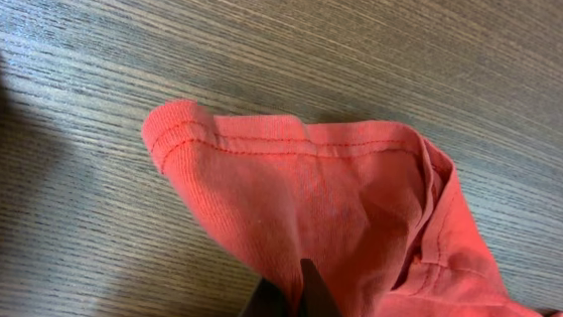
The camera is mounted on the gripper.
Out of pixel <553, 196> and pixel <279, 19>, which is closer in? pixel <279, 19>
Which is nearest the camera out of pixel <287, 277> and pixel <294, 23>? pixel <287, 277>
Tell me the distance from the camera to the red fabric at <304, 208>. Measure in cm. 13.6
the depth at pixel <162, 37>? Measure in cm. 12.2
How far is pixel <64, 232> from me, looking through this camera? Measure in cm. 12.1
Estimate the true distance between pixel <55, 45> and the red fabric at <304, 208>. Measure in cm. 10.8
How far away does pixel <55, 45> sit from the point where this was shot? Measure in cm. 11.4
